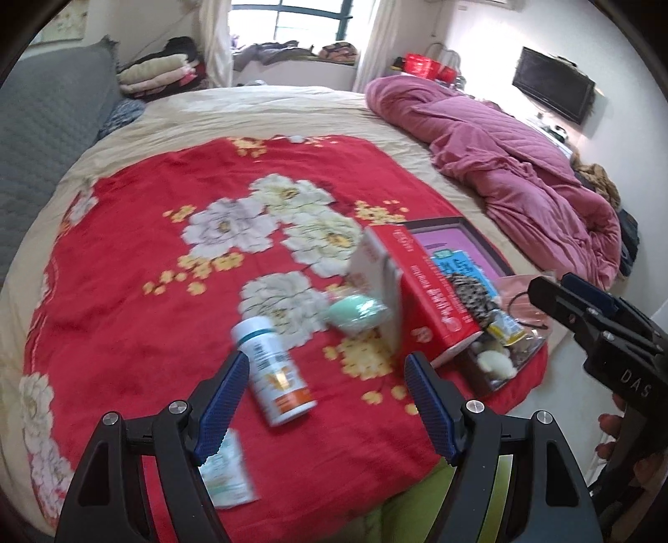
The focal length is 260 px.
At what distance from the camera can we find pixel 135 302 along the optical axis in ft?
0.901

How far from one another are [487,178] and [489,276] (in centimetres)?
33.9

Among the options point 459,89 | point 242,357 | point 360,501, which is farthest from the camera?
point 459,89

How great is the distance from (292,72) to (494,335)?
302.9 cm

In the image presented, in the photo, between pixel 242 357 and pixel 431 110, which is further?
pixel 431 110

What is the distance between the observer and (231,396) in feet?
0.312

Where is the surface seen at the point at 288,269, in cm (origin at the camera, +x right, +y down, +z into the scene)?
(-5.6, -2.3, 35.2)

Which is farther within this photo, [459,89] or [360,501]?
[459,89]

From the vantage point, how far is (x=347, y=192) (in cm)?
51.5

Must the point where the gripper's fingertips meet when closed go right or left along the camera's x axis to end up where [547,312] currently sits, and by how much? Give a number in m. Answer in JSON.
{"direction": "right", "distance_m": 0.127}

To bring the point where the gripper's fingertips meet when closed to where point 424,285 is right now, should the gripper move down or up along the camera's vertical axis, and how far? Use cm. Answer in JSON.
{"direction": "up", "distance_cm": 3.6}

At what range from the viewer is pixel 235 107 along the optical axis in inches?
35.51

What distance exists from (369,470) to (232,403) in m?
0.188

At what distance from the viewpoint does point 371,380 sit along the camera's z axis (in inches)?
10.86

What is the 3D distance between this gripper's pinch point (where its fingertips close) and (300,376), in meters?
0.154

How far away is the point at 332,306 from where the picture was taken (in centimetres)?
30.3

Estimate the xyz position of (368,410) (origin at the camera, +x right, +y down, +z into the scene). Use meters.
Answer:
(0.041, 0.131, 0.249)

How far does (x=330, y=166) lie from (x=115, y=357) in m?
0.577

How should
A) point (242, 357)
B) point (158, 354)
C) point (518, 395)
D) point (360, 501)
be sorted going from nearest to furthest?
point (242, 357) < point (360, 501) < point (158, 354) < point (518, 395)

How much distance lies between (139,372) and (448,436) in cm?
30.1

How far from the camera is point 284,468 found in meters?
0.198

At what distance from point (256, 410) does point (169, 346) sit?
0.126 metres

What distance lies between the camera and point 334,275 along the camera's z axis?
0.360 metres

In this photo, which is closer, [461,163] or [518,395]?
[518,395]

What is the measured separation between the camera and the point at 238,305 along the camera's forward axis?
1.003 ft

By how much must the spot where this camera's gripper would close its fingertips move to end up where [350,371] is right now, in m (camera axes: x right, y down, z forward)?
(0.024, 0.062, 0.150)

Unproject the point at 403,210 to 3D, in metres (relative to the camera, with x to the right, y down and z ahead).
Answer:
(0.155, -0.158, 0.509)
